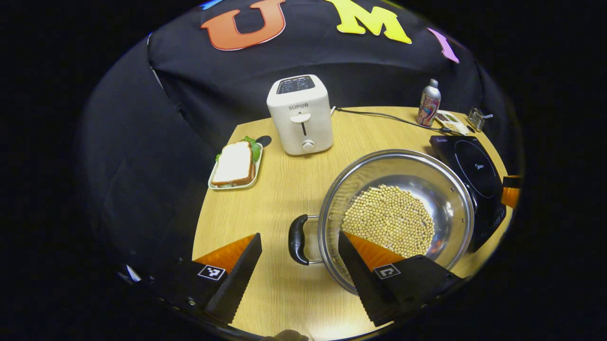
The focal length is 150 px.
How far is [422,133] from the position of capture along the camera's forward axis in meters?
0.33

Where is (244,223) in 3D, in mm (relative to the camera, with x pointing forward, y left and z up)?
(264, 114, -111)

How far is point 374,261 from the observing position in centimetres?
8.4

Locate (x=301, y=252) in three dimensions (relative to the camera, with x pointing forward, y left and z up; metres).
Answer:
(0.173, 0.002, -0.117)

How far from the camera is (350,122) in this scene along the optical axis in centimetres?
41.2

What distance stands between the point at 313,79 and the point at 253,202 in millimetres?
354

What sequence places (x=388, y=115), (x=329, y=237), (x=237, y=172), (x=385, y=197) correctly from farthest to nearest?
(x=388, y=115) → (x=237, y=172) → (x=385, y=197) → (x=329, y=237)

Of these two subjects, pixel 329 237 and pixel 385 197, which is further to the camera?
pixel 385 197

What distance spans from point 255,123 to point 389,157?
1.509 feet

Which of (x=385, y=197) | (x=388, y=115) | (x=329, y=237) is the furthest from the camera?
(x=388, y=115)

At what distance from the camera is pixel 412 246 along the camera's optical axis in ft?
0.56

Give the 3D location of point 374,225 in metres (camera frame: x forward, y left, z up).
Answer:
(0.214, -0.115, -0.095)

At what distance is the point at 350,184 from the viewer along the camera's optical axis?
0.730 feet

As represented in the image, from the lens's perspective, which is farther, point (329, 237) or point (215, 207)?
point (215, 207)

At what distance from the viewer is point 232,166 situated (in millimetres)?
319

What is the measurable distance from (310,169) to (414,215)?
0.764 feet

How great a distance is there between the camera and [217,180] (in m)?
0.30

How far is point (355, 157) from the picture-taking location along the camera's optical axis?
0.32 metres

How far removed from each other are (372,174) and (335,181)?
7.7cm

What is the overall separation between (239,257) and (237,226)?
0.633 ft

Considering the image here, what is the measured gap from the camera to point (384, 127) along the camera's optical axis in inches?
14.78

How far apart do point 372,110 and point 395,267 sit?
524 mm
